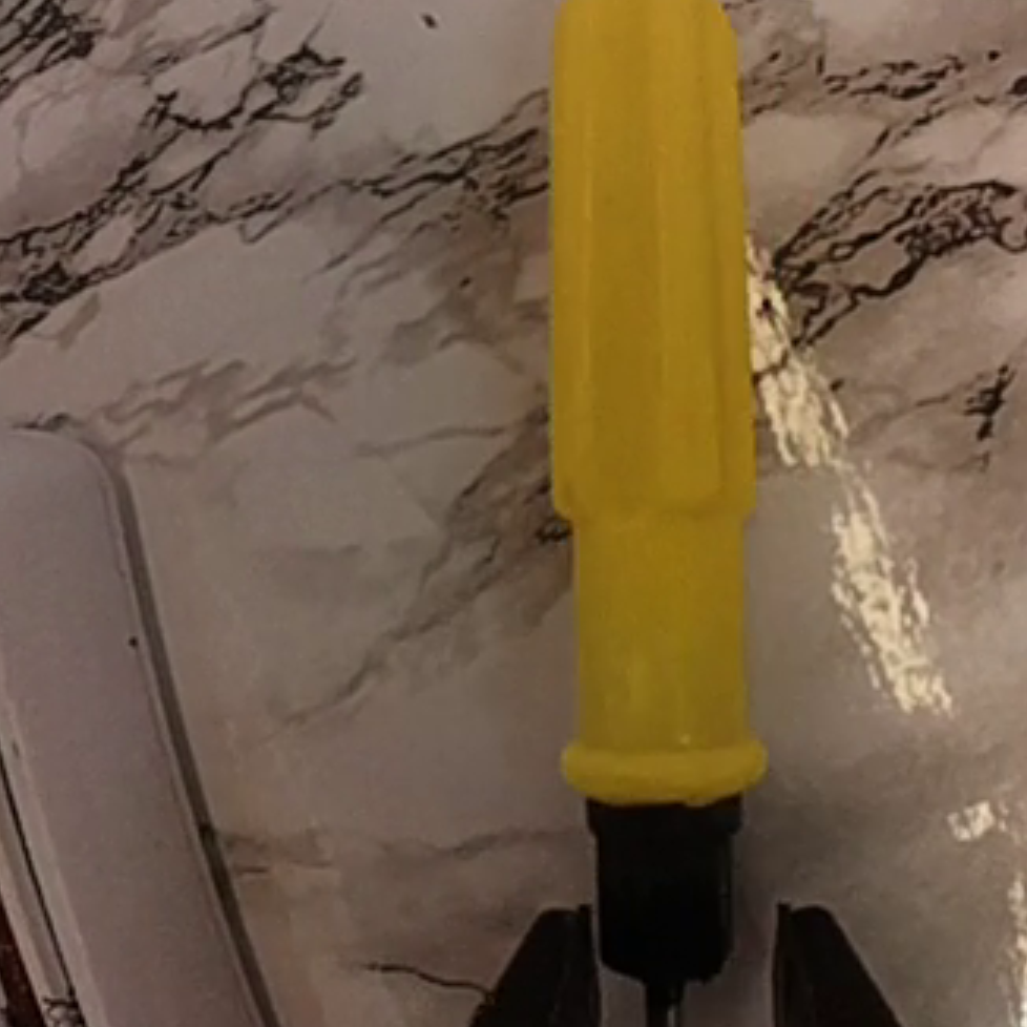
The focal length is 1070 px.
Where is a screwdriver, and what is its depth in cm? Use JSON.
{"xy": [650, 373], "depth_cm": 9.4}
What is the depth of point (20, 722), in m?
0.090
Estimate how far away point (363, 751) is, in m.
0.107
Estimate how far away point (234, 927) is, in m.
0.105
